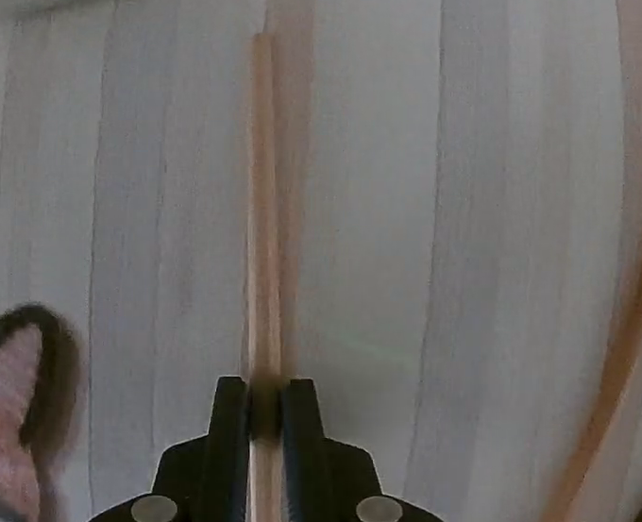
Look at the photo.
- Give me the direct distance from the point at <464, 216> to the point at <133, 28>. Answer in m.
- Just about 0.091m.
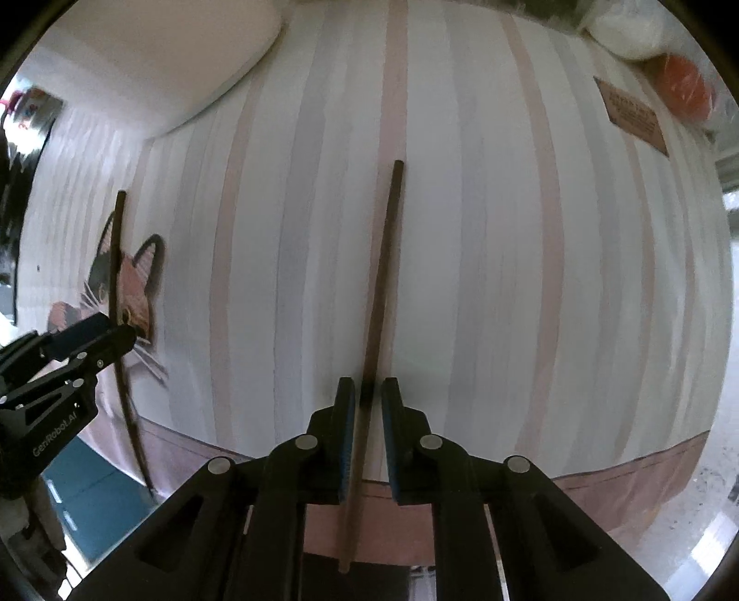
- Give me the direct distance from the point at <413, 398> to the point at <457, 148>. Answer in m.
- Just about 0.110m.
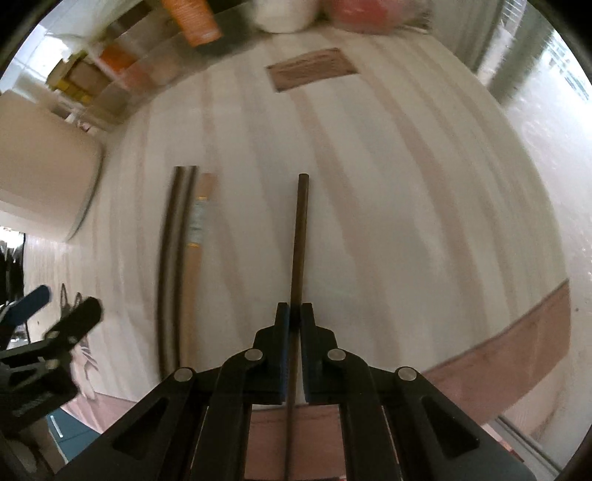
- Give me the direct distance from the point at <364, 69> to the point at <388, 219>. Answer in m.
- Just about 0.130m.
